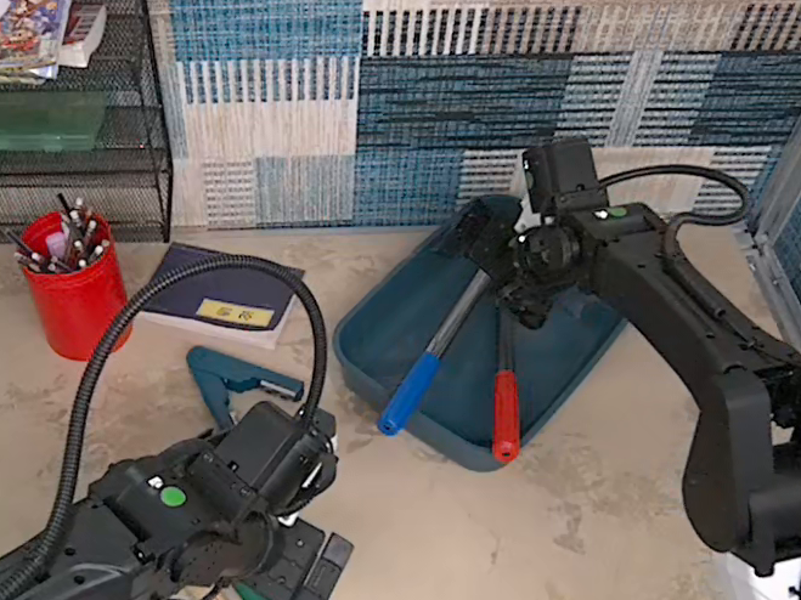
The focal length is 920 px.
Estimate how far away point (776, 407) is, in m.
0.630
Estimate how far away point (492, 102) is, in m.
1.131
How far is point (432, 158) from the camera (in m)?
1.197
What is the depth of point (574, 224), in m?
0.773
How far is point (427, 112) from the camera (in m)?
1.138
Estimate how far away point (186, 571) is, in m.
0.556
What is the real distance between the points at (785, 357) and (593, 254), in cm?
17.8
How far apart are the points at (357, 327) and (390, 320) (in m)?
0.047
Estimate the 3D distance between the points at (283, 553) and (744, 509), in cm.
32.7
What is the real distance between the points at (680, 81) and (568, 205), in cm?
41.0
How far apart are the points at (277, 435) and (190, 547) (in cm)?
10.0
